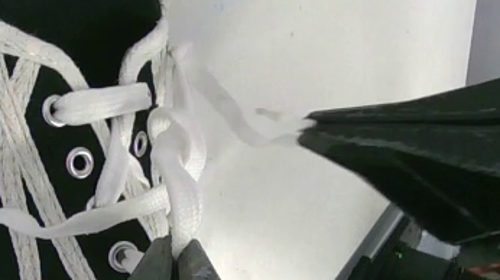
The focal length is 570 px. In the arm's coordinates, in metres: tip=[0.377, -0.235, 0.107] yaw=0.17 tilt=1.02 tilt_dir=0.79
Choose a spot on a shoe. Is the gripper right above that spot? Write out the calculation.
Shoe: at (31, 62)
Where the gripper would land: (118, 231)
Gap right in the image ≈ -0.008 m
Gap up in the image ≈ 0.046 m
Image right, in the arm's axes = (cos(yaw), sin(yaw)) = (cos(0.17), sin(0.17)) = (0.986, 0.169)
Image up, in the arm's axes = (-sin(yaw), cos(yaw)) = (-0.169, 0.986)
Move = gap right × image right + gap up × image up = -0.008 × (0.986, 0.169) + 0.046 × (-0.169, 0.986) = (-0.016, 0.044) m
Target = tip + move = (0.377, -0.235) + (-0.016, 0.044) = (0.361, -0.191) m
Length of the move = √((-0.016)² + 0.044²) = 0.047 m
Lined up (within 0.02 m)? 0.047 ≥ 0.02, so no
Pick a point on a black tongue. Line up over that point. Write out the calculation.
Black tongue: at (96, 22)
Where the gripper would land: (118, 231)
Gap right in the image ≈ 0.021 m (as if seen from straight overhead; perspective puts the point's pixel left of the landing spot)
Gap up in the image ≈ 0.054 m
Image right, in the arm's axes = (cos(yaw), sin(yaw)) = (cos(0.17), sin(0.17)) = (0.986, 0.169)
Image up, in the arm's axes = (-sin(yaw), cos(yaw)) = (-0.169, 0.986)
Move = gap right × image right + gap up × image up = 0.021 × (0.986, 0.169) + 0.054 × (-0.169, 0.986) = (0.012, 0.057) m
Target = tip + move = (0.377, -0.235) + (0.012, 0.057) = (0.389, -0.178) m
Length of the move = √(0.012² + 0.057²) = 0.058 m
Already lined up (within 0.02 m)? 0.058 ≥ 0.02, so no
